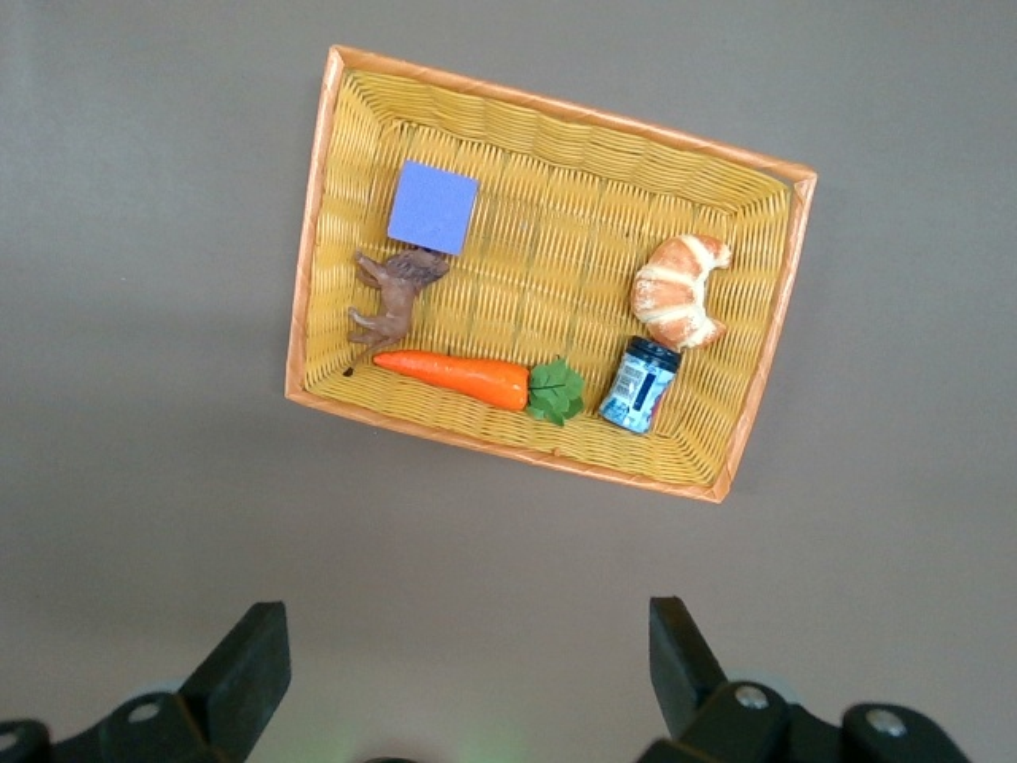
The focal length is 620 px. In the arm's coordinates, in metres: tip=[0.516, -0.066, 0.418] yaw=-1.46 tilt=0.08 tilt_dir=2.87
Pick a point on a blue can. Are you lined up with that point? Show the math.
Blue can: at (647, 369)
Going straight down, the gripper lands at: (508, 367)
Error right in the image ≈ 0.119 m
Error up in the image ≈ 0.002 m
Image right, in the arm's axes = (cos(yaw), sin(yaw)) = (cos(-1.46), sin(-1.46)) = (0.111, -0.994)
Image up, in the arm's axes = (-sin(yaw), cos(yaw)) = (0.994, 0.111)
Move = error right × image right + error up × image up = 0.119 × (0.111, -0.994) + 0.002 × (0.994, 0.111) = (0.015, -0.118) m
Goal = tip + move = (0.516, -0.066) + (0.015, -0.118) = (0.531, -0.184) m
Distance to move = √(0.015² + (-0.118)²) = 0.119 m
Lined up (within 0.02 m)? 0.119 ≥ 0.02, so no
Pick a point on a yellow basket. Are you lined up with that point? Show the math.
Yellow basket: at (583, 186)
Going straight down, the gripper lands at: (508, 367)
Error right in the image ≈ 0.067 m
Error up in the image ≈ 0.158 m
Image right, in the arm's axes = (cos(yaw), sin(yaw)) = (cos(-1.46), sin(-1.46)) = (0.111, -0.994)
Image up, in the arm's axes = (-sin(yaw), cos(yaw)) = (0.994, 0.111)
Move = error right × image right + error up × image up = 0.067 × (0.111, -0.994) + 0.158 × (0.994, 0.111) = (0.164, -0.049) m
Goal = tip + move = (0.516, -0.066) + (0.164, -0.049) = (0.680, -0.115) m
Distance to move = √(0.164² + (-0.049)²) = 0.171 m
Lined up (within 0.02 m)? 0.171 ≥ 0.02, so no
